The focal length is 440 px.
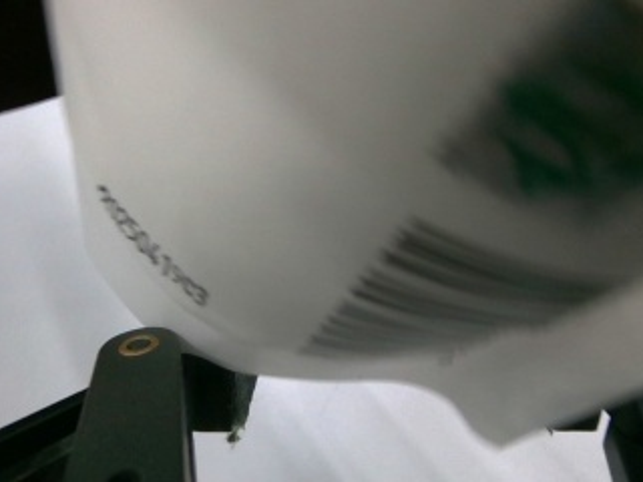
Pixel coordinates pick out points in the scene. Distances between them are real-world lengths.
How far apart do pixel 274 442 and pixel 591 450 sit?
4.09 inches

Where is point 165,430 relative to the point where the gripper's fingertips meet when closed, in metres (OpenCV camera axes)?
(-0.033, 0.017, -0.058)

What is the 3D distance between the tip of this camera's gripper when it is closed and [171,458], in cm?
7.1

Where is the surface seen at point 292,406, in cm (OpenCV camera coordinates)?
(-1.0, 5.8, 15.4)

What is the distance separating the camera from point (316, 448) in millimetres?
144

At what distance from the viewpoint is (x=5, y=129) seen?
0.298 metres

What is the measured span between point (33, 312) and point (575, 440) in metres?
0.215

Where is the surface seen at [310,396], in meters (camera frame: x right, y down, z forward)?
(-0.004, 0.056, 0.156)

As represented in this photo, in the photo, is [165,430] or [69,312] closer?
[165,430]

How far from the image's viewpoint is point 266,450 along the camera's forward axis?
0.144 m

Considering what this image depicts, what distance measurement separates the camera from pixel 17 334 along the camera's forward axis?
0.182 metres

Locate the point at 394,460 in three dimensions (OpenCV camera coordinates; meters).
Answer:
(0.024, 0.071, 0.139)

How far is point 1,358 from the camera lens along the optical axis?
0.175 metres

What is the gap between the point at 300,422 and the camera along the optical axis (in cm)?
15.0

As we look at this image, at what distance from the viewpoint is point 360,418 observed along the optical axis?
150 millimetres

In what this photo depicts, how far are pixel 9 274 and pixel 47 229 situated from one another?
0.029m

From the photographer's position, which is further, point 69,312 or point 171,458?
point 69,312

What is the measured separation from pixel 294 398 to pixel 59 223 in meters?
0.158

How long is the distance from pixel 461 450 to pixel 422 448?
12 millimetres

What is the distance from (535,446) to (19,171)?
0.297 m

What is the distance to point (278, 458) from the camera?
142 millimetres

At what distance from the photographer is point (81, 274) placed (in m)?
0.204

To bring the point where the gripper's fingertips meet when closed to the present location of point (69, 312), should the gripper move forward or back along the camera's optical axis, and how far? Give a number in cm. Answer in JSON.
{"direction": "forward", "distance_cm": 7.7}
